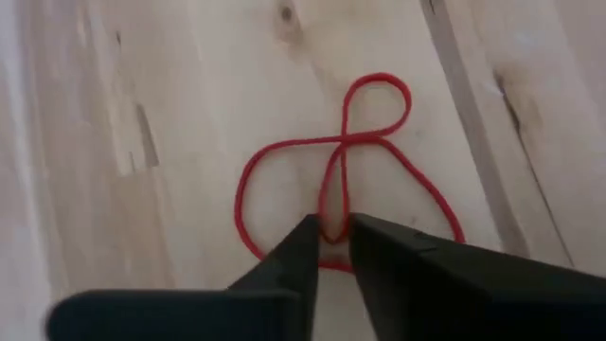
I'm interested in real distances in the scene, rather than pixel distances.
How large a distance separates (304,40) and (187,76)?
50 mm

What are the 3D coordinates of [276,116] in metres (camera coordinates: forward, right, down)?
(0.119, -0.011, -0.022)

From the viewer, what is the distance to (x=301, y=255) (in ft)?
0.23

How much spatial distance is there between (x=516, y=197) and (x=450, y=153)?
0.088 feet

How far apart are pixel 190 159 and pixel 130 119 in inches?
1.27

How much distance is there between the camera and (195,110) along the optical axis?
124mm

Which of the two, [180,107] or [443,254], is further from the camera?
[180,107]

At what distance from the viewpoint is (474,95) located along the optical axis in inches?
4.39

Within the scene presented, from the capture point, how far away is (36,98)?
13.2 cm

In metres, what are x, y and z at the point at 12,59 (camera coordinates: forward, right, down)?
(0.136, -0.130, -0.051)

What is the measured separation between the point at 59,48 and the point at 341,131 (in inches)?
5.09

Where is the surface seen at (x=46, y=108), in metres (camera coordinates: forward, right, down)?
(0.131, -0.112, -0.028)

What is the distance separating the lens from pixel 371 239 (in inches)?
3.25

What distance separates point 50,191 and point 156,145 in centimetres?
5.0

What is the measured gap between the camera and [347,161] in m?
0.12

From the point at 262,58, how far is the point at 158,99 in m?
0.05

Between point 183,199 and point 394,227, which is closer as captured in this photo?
point 394,227

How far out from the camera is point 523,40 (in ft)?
0.36

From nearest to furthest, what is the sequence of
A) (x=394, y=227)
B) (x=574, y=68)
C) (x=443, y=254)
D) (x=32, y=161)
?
(x=443, y=254)
(x=394, y=227)
(x=574, y=68)
(x=32, y=161)

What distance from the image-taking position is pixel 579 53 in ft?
0.35

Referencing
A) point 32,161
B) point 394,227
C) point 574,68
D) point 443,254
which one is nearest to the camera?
point 443,254

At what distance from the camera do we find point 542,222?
4.12 inches

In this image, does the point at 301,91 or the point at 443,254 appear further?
the point at 301,91
